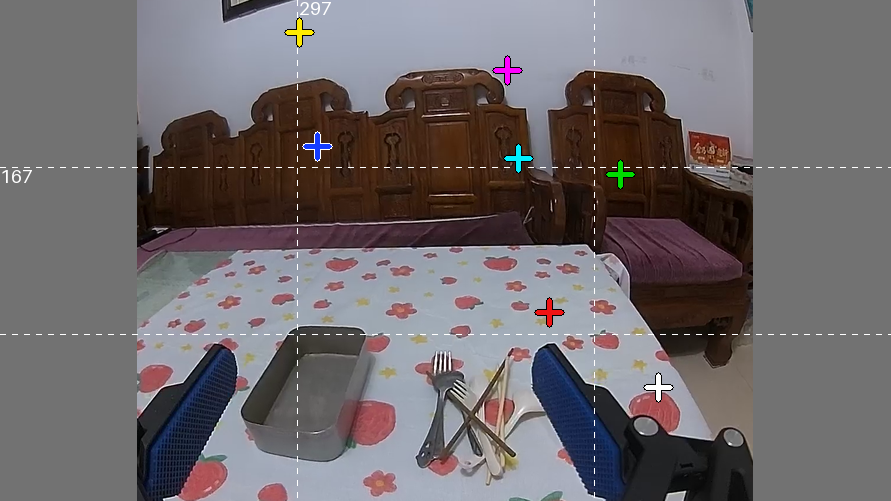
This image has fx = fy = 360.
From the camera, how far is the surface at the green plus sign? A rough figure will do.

The camera sees the surface at the green plus sign at a depth of 148 cm.

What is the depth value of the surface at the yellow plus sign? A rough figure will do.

Along the camera's viewing axis, the surface at the yellow plus sign is 143 cm out.

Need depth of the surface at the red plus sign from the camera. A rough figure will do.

The surface at the red plus sign is at a depth of 64 cm.

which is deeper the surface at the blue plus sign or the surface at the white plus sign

Between the surface at the blue plus sign and the surface at the white plus sign, the one lying at greater depth is the surface at the blue plus sign.

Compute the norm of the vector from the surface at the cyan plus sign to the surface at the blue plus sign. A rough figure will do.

The distance from the surface at the cyan plus sign to the surface at the blue plus sign is 92 cm.

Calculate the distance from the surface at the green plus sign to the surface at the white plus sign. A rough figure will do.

The distance from the surface at the green plus sign to the surface at the white plus sign is 127 cm.

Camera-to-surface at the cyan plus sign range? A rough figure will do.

The range from the camera to the surface at the cyan plus sign is 151 cm.

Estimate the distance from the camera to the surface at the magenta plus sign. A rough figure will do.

In this image, the depth of the surface at the magenta plus sign is roughly 146 cm.

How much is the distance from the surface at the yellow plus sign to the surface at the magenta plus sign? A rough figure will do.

The 3D distance between the surface at the yellow plus sign and the surface at the magenta plus sign comes to 101 cm.

